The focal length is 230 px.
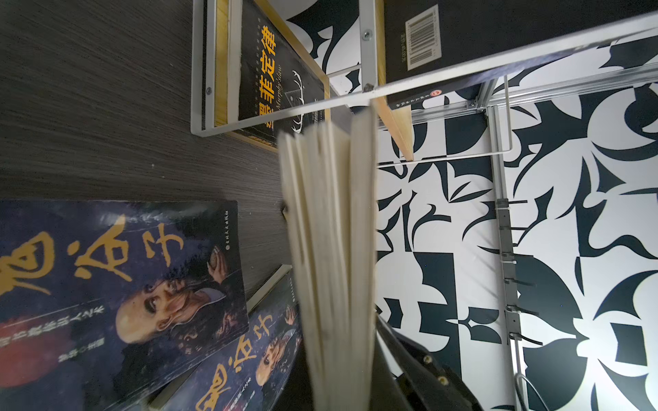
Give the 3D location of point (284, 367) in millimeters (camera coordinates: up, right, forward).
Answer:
(-49, -16, 70)

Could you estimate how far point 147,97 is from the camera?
21.2cm

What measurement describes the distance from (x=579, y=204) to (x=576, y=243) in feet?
0.357

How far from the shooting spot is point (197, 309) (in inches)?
8.88

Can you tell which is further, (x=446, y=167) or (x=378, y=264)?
(x=378, y=264)

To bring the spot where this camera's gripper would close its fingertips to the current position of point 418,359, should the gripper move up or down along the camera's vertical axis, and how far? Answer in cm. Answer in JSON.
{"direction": "down", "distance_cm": 4.6}

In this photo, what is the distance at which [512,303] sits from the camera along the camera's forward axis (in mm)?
705

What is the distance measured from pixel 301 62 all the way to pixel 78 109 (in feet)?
0.906

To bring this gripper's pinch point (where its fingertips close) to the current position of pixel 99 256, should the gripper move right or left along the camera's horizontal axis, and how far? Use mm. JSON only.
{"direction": "left", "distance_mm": 171}

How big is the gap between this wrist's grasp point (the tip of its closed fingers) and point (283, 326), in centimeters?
30.1

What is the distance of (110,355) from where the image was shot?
16.7cm

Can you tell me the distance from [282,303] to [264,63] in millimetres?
314

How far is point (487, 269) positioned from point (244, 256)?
0.770m

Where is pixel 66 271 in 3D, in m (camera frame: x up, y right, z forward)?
(-0.046, -0.177, 0.150)

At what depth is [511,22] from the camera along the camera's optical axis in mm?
147

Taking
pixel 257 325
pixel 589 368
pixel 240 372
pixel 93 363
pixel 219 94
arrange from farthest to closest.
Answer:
pixel 589 368 → pixel 257 325 → pixel 240 372 → pixel 219 94 → pixel 93 363

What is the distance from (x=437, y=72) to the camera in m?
0.147

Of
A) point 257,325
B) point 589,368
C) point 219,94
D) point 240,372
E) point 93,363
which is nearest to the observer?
point 93,363

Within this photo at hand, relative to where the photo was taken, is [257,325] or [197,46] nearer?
[197,46]

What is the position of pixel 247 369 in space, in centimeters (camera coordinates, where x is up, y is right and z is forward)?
(-20.0, -11.1, 28.4)

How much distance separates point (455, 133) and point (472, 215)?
277 millimetres

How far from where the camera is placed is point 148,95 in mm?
214

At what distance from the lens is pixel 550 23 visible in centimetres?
13.5

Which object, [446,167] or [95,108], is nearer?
[95,108]

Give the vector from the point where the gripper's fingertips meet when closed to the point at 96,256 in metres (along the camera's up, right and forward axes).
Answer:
(0.011, -0.171, 0.070)

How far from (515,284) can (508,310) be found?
78mm

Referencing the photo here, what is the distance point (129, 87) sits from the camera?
200 mm
